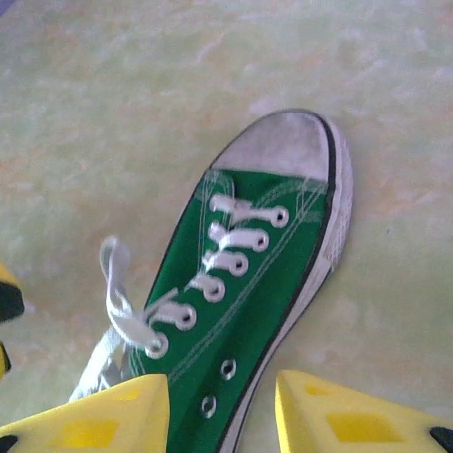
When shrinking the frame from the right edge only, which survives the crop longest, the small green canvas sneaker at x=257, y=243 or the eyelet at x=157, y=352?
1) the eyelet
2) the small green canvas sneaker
1) the eyelet
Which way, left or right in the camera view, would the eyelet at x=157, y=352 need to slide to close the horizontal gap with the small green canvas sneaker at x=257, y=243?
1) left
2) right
2) right
